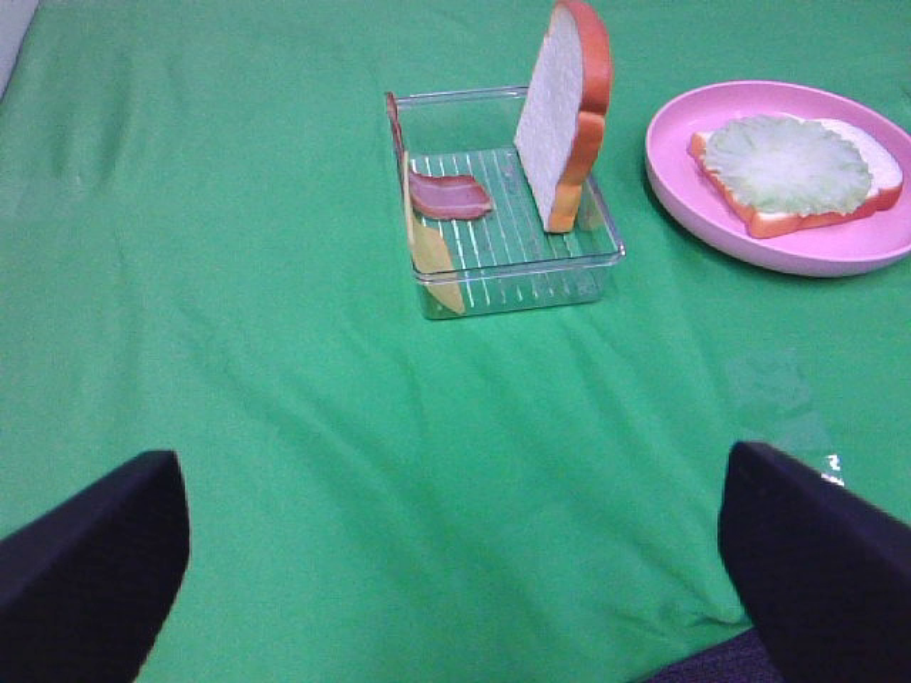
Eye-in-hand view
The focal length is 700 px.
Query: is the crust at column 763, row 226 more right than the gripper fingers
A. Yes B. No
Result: A.
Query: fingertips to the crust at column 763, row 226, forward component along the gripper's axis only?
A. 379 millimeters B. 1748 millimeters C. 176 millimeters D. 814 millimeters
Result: A.
